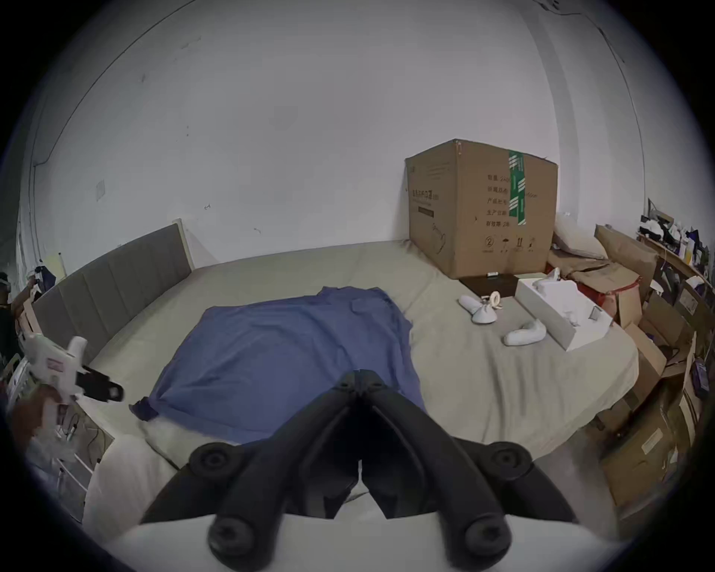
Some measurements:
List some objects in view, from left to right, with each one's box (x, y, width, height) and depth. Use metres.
1. blue shirt: [148, 287, 276, 156], 0.396 m
2. large cardboard box: [406, 140, 151, 138], 0.616 m
3. white plastic device: [458, 291, 44, 33], 0.481 m

